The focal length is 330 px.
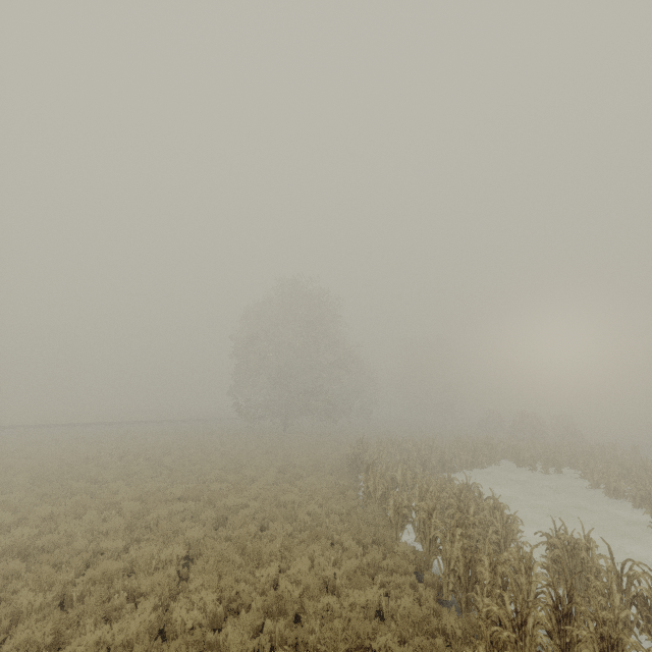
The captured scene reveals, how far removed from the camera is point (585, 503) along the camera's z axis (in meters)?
18.1

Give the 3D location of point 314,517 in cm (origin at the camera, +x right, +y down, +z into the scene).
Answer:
(-41, 676, 1153)

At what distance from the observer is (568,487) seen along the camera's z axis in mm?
21641

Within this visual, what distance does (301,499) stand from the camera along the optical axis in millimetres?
13539

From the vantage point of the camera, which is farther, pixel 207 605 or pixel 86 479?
pixel 86 479

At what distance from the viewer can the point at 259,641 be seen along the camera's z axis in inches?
247

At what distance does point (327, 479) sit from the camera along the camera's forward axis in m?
17.2

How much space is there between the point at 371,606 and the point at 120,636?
15.3 ft

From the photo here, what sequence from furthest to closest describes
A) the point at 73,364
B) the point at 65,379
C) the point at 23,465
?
1. the point at 73,364
2. the point at 65,379
3. the point at 23,465

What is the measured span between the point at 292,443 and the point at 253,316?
14986mm

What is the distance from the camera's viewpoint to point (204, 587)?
7184mm

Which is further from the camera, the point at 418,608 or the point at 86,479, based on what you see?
the point at 86,479

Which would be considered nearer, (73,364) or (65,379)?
(65,379)

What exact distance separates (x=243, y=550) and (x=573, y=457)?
26561 mm

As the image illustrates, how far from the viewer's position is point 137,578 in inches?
314

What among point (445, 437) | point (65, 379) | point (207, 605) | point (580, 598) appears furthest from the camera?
point (65, 379)

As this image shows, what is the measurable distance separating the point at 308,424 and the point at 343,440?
1479 cm

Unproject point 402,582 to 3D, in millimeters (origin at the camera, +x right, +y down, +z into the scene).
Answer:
(1879, 6260, 7965)

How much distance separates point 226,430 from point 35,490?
2158cm

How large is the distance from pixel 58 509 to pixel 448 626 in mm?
12250

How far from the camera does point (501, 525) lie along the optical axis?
9938 mm
